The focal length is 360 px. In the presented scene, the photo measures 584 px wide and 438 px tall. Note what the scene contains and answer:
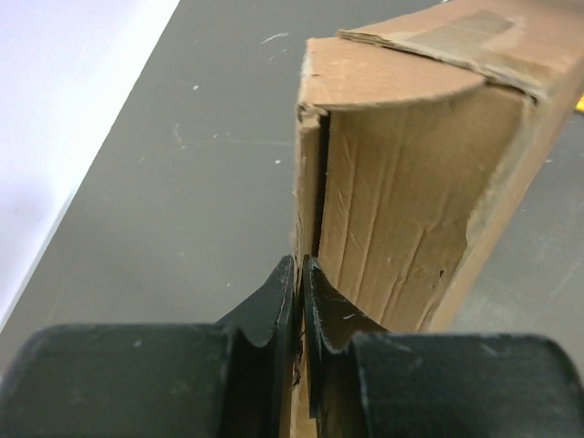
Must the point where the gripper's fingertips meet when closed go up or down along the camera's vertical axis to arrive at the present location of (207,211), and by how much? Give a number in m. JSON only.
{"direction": "up", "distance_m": 0.031}

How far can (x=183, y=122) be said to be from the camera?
531 millimetres

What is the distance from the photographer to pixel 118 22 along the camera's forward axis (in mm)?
547

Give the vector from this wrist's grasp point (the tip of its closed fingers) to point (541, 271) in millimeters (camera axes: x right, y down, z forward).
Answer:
(235, 31, 191)

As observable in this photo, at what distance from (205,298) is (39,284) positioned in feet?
1.09

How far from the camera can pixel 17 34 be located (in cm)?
45.9

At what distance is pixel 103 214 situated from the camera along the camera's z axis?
56.0 cm

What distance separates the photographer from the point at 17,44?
18.22 inches

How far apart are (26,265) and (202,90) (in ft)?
1.40

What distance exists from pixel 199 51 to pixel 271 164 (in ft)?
0.77

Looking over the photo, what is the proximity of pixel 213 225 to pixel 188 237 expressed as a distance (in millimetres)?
44

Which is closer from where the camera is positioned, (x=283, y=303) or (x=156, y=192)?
(x=283, y=303)

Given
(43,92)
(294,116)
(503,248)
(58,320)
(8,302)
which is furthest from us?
(8,302)

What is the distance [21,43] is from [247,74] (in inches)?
11.71

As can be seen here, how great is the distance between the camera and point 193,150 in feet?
1.69

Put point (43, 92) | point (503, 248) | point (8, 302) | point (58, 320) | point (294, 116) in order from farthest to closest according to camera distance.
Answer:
1. point (8, 302)
2. point (58, 320)
3. point (43, 92)
4. point (294, 116)
5. point (503, 248)

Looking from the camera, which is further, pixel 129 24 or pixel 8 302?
pixel 8 302

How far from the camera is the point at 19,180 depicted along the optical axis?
0.54m

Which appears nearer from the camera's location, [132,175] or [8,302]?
[132,175]

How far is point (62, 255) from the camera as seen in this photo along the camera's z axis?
1.905 feet

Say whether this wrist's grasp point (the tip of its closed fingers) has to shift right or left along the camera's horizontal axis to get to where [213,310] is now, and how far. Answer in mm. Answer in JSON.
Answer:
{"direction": "left", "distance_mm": 109}

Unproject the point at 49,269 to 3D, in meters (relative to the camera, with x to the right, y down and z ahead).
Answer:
(-0.411, 0.083, 0.586)

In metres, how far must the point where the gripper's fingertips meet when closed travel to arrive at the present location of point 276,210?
0.30

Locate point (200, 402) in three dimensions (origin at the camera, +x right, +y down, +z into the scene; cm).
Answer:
(-0.8, 1.6, 3.0)

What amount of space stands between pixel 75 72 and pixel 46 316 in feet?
1.27

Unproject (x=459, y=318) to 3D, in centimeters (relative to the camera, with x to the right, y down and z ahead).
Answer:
(16.5, 10.0, 35.8)

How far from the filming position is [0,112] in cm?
48.3
